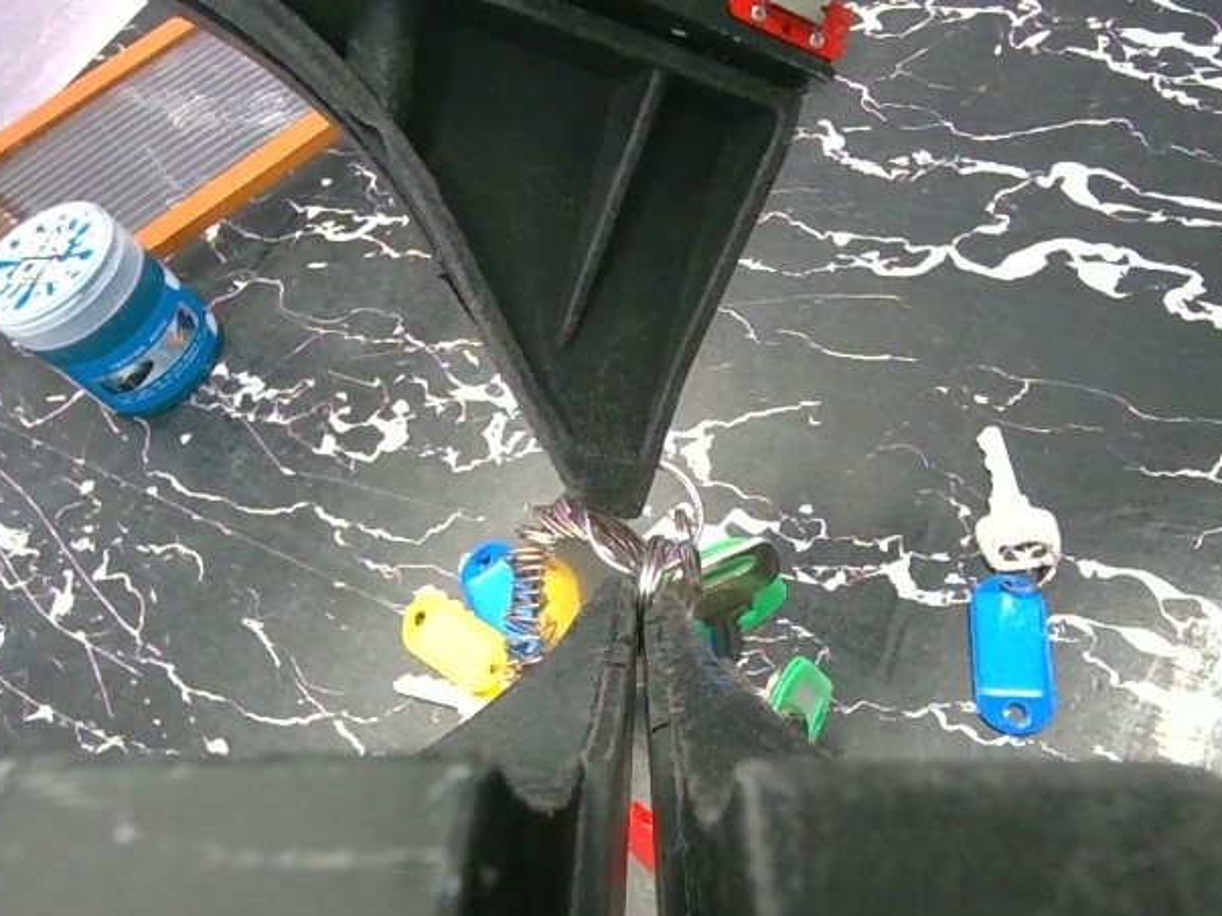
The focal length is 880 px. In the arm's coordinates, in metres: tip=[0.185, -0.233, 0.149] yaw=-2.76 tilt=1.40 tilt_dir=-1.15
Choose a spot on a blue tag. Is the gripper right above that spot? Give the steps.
Blue tag: at (1006, 613)
Where the gripper would land: (737, 771)
Gap right in the picture ≈ 0.085 m
Gap up in the picture ≈ 0.042 m
Picture right, in the arm's axes = (cos(yaw), sin(yaw)) = (cos(-2.76), sin(-2.76)) = (-0.928, -0.372)
Picture up, in the arm's axes = (-sin(yaw), cos(yaw)) = (0.372, -0.928)
Move = gap right · picture right + gap up · picture up = 0.085 · (-0.928, -0.372) + 0.042 · (0.372, -0.928) = (-0.063, -0.071) m
Target = tip + move = (0.185, -0.233) + (-0.063, -0.071) = (0.122, -0.304) m
Distance to move = √((-0.063)² + (-0.071)²) = 0.095 m
Lined up (within 0.02 m)? 0.095 ≥ 0.02, so no
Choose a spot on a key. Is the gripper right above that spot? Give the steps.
Key: at (1018, 536)
Where the gripper would land: (737, 771)
Gap right in the picture ≈ 0.093 m
Gap up in the picture ≈ 0.068 m
Picture right, in the arm's axes = (cos(yaw), sin(yaw)) = (cos(-2.76), sin(-2.76)) = (-0.928, -0.372)
Picture up, in the arm's axes = (-sin(yaw), cos(yaw)) = (0.372, -0.928)
Move = gap right · picture right + gap up · picture up = 0.093 · (-0.928, -0.372) + 0.068 · (0.372, -0.928) = (-0.061, -0.098) m
Target = tip + move = (0.185, -0.233) + (-0.061, -0.098) = (0.124, -0.331) m
Distance to move = √((-0.061)² + (-0.098)²) = 0.115 m
Lined up (within 0.02 m)? 0.115 ≥ 0.02, so no
